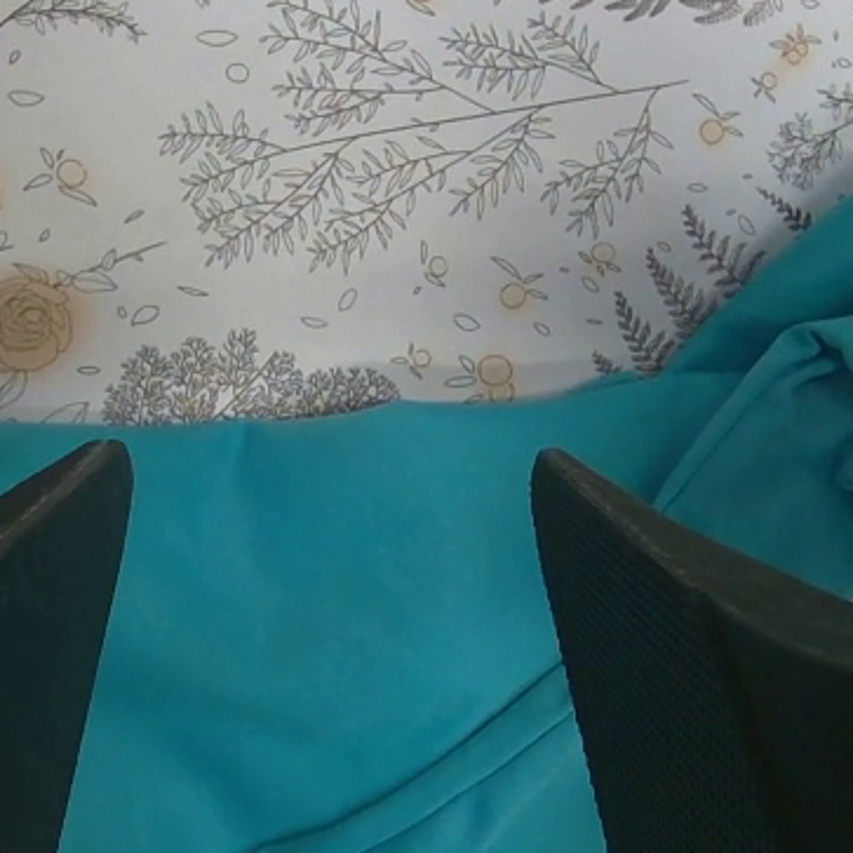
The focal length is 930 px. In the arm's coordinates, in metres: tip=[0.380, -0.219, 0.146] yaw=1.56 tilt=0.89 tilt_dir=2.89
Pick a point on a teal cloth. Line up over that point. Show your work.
Teal cloth: pixel (332, 722)
Spot straight below the gripper: (213, 408)
Offset right in the image: about 0.028 m
Offset up in the image: about -0.086 m
Image right, in the arm's axes = (cos(yaw), sin(yaw)) = (cos(1.56), sin(1.56)) = (0.011, 1.000)
Image up, in the arm's axes = (-sin(yaw), cos(yaw)) = (-1.000, 0.011)
Move = offset right * image right + offset up * image up = 0.028 * (0.011, 1.000) + (-0.086) * (-1.000, 0.011) = (0.086, 0.027) m
Target = tip + move = (0.380, -0.219) + (0.086, 0.027) = (0.466, -0.192) m
Length of the move = sqrt(0.086^2 + 0.027^2) = 0.090 m
Lined up before moving (within 0.02 m)? 0.090 >= 0.02, so no
